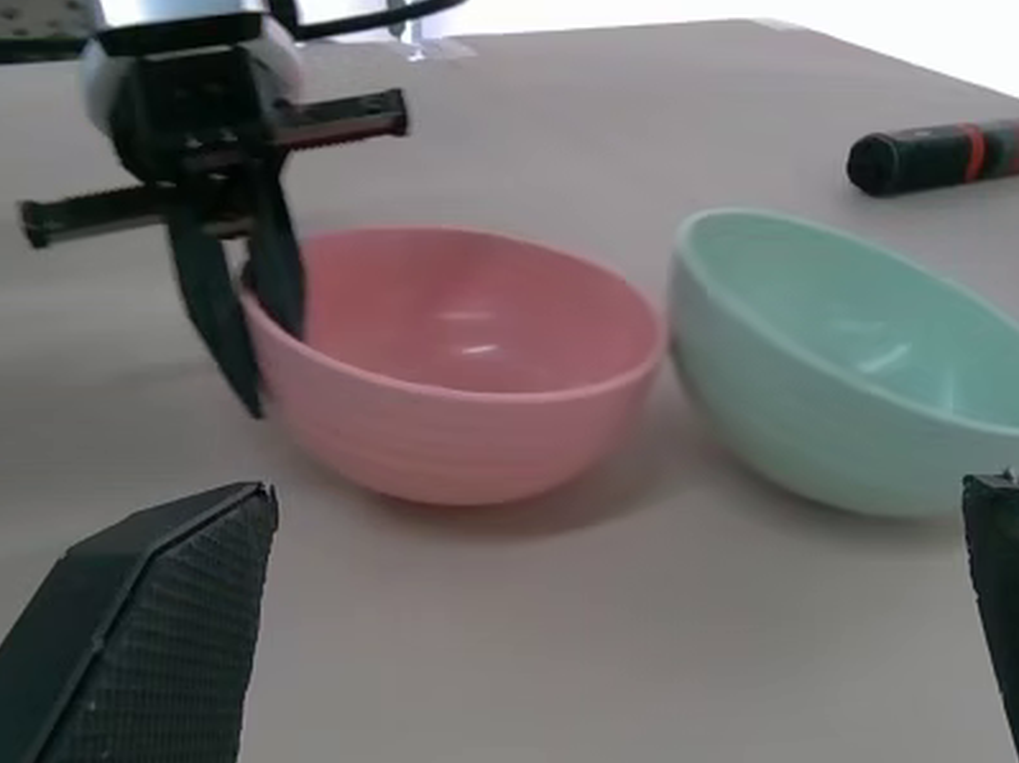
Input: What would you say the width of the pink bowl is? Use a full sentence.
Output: The real width of the pink bowl is roughly 11.5 centimeters.
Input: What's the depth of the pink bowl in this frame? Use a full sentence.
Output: The pink bowl lies at roughly 36.0 centimeters from the camera.
